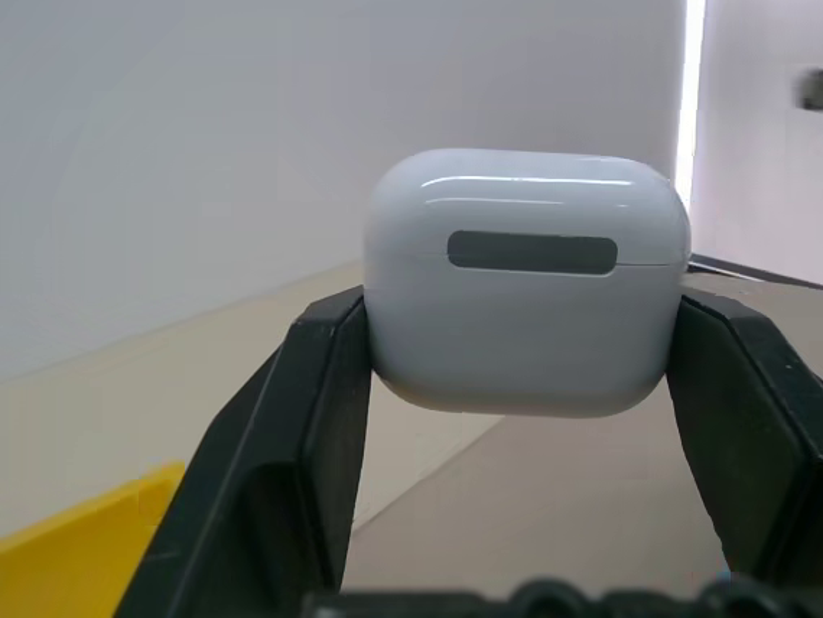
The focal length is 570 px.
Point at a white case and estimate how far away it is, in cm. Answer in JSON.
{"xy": [524, 270], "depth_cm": 8.4}
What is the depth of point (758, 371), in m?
0.07
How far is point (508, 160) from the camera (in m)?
0.09
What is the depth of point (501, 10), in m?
0.86
